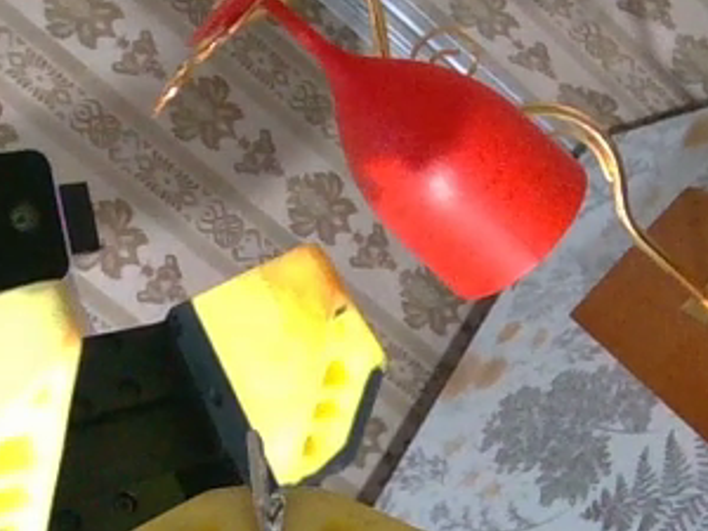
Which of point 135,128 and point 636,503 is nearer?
point 636,503

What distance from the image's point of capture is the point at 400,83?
0.386 metres

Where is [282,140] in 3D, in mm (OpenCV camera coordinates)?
(-65, -113, 822)

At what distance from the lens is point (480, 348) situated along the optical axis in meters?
0.771

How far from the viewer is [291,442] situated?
0.228 m

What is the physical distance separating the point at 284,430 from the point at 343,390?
1.7 centimetres

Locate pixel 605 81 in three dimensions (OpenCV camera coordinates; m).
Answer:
(0.214, -0.158, 0.804)

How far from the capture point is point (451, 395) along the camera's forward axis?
2.495 ft

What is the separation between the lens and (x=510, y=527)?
59.6 centimetres

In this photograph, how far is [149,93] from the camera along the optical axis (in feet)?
2.539

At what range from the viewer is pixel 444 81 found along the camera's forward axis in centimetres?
39.3

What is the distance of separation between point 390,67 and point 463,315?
519 mm

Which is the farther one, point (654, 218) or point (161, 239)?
point (161, 239)

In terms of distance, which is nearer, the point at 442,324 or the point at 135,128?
the point at 135,128

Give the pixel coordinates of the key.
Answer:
(265, 503)

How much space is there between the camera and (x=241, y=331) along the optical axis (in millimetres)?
236

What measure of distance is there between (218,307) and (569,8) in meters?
0.588

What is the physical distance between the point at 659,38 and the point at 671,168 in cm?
10.2
